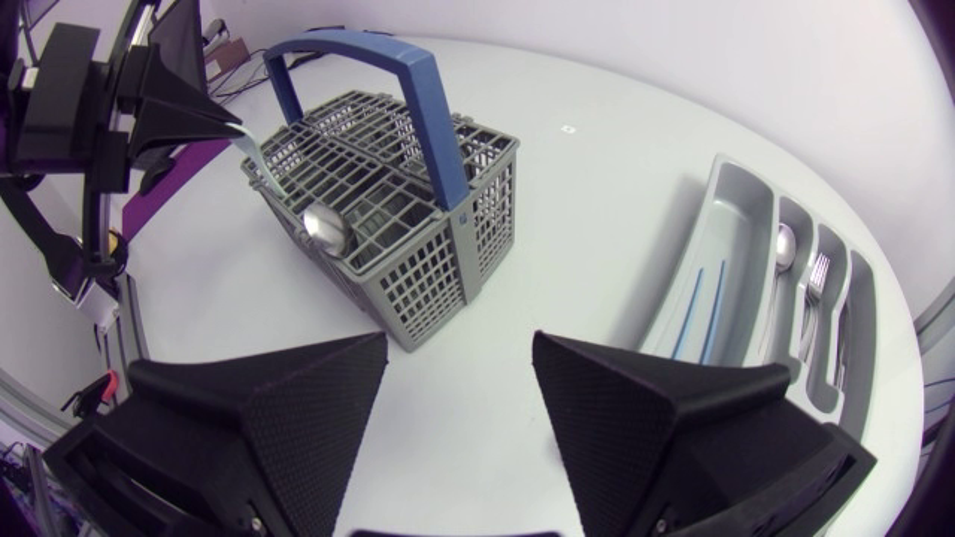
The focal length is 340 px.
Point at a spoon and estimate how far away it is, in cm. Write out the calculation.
Location: (326, 228)
Endpoints: (315, 244), (337, 211)
Size in the image = sqrt((337 - 315)^2 + (244 - 211)^2) = 40 px
Actual size ≈ 2.1 cm
Depth = focal length * actual size / size in the image = 340 * 2.1 / 40 = 17.9 cm
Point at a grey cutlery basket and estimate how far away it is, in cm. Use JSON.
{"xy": [405, 224], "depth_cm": 19.2}
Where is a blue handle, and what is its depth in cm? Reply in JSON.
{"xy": [430, 105], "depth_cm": 14.9}
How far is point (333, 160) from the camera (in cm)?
24.3
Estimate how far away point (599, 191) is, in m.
0.357
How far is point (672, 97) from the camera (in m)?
0.487
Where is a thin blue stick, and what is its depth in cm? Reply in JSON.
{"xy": [690, 313], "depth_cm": 25.0}
